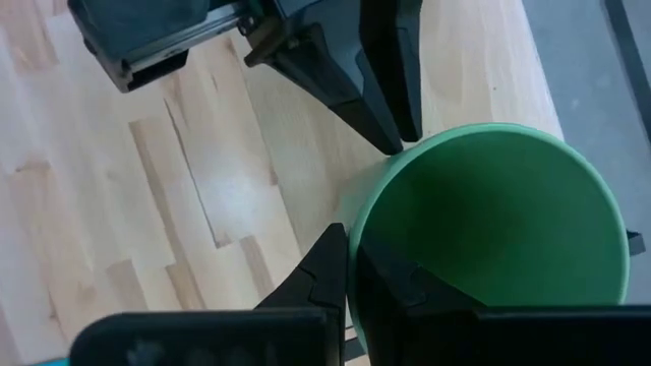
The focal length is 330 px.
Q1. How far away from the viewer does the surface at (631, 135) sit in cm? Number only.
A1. 120.7

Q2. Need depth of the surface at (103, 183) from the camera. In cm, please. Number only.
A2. 34.5

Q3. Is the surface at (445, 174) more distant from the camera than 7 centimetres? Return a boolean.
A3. True

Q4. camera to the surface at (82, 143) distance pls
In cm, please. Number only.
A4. 34.3

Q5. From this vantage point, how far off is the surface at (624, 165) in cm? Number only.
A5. 120.4

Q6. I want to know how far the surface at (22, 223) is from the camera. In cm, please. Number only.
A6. 33.9

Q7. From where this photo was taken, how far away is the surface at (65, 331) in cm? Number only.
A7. 34.2

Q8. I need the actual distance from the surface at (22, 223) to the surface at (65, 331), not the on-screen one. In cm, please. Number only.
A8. 12.1

